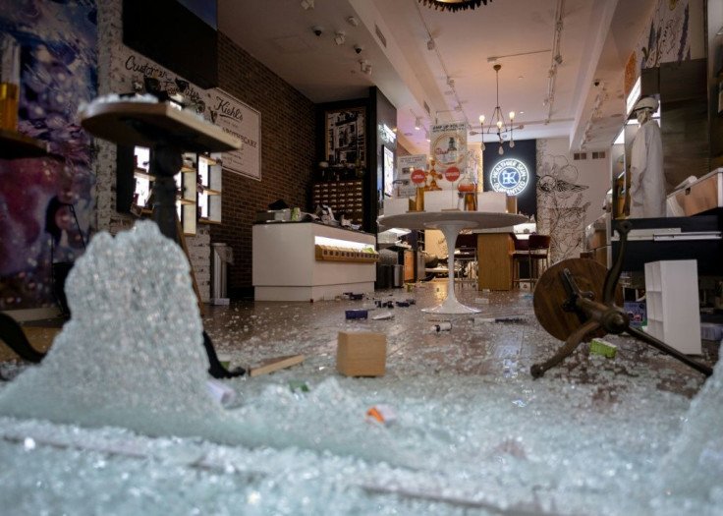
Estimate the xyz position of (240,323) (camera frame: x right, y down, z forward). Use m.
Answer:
(-0.83, 0.45, 3.30)

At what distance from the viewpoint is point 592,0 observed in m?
7.27

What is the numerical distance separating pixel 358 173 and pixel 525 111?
5.77 metres

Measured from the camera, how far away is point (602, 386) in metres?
1.48

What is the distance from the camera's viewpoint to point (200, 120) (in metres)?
1.36

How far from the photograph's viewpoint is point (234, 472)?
0.91 meters

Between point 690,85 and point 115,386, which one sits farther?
point 690,85

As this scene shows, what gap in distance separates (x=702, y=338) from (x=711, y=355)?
0.59 meters

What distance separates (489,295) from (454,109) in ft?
22.8

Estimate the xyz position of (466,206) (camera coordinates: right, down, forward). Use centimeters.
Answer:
(82, -40, 379)

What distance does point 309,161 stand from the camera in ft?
31.0

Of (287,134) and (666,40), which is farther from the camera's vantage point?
(287,134)

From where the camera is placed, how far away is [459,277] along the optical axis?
543 inches

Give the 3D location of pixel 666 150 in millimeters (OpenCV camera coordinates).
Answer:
(2913, -1023, 4629)

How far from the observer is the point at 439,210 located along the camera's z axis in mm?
3730

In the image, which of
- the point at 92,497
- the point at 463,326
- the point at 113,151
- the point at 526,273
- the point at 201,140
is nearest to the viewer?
the point at 92,497

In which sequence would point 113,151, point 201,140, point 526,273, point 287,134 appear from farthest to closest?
point 526,273
point 287,134
point 113,151
point 201,140

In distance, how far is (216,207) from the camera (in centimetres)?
596

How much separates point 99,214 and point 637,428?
169 inches

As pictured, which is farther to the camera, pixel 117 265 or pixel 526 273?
pixel 526 273

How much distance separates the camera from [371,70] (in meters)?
8.23

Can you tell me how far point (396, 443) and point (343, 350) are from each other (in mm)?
676

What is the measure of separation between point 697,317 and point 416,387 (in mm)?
1334
